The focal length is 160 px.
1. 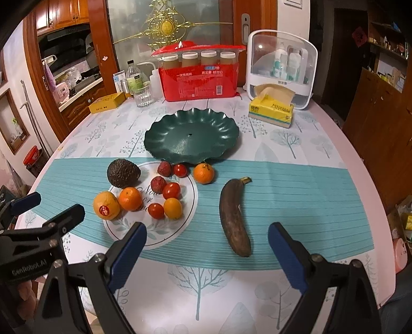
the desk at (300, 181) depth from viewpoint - 30.7 cm
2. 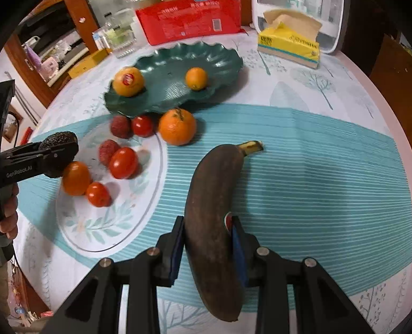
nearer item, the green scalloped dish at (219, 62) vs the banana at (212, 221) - the banana
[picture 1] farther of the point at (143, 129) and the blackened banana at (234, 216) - the point at (143, 129)
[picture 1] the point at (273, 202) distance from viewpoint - 27.9 cm
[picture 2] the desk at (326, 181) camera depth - 13.7 cm
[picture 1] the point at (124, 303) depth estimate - 16.0 cm
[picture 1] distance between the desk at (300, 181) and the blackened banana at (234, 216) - 18.1 cm
